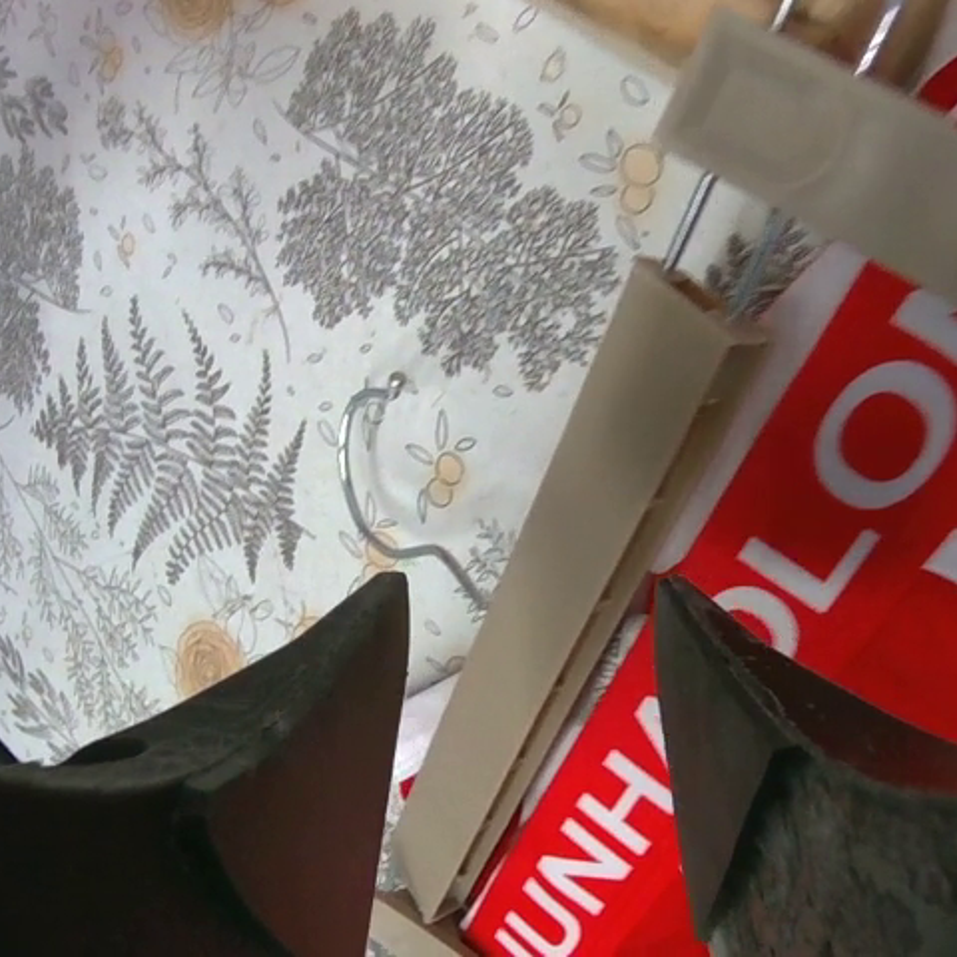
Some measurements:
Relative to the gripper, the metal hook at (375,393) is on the left.
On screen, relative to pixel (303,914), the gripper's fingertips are higher.
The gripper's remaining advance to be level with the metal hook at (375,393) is 10.5 centimetres.
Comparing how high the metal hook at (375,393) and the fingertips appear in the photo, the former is higher.
